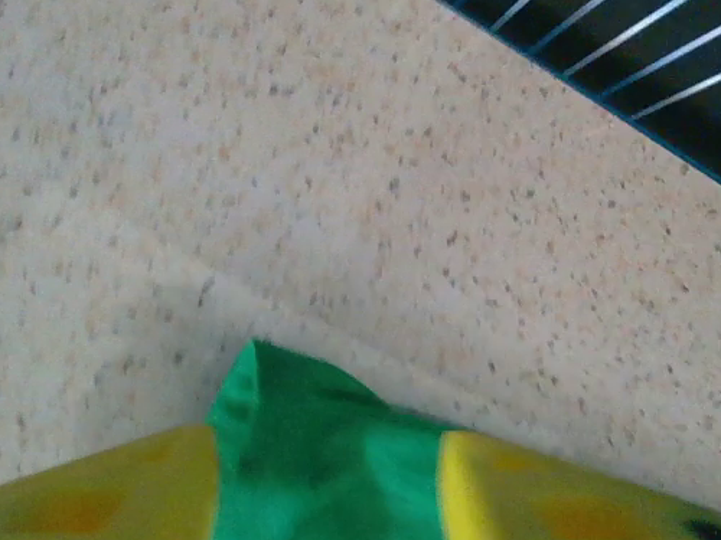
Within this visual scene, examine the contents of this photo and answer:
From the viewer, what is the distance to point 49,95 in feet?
0.529

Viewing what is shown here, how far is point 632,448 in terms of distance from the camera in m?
0.219

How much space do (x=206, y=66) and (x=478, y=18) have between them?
4.30 inches

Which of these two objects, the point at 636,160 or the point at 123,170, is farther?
the point at 636,160

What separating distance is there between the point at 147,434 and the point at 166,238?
0.059 metres

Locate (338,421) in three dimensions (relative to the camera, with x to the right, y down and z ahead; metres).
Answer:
(-0.007, 0.046, 0.171)

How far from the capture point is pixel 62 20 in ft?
0.539

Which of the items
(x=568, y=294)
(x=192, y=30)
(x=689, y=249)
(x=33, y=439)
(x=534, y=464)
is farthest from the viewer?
(x=689, y=249)

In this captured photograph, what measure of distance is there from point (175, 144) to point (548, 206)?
5.40 inches

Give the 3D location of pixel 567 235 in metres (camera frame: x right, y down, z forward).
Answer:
(0.078, -0.013, 0.218)

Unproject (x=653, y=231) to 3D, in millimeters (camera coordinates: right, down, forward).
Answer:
(117, -16, 231)

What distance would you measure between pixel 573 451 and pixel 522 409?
0.026 m

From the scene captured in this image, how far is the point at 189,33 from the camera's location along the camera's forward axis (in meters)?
0.177

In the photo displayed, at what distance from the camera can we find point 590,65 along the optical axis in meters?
0.225

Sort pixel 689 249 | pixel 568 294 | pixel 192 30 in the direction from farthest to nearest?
pixel 689 249 → pixel 568 294 → pixel 192 30

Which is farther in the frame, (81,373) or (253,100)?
(253,100)

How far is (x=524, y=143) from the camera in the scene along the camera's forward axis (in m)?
0.215

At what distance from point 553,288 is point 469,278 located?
0.035m

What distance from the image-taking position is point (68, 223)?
0.161 m

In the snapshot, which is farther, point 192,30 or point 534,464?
point 192,30

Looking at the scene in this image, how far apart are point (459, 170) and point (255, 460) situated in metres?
0.120

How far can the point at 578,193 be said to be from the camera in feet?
0.725

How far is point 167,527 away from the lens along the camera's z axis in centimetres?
6.7
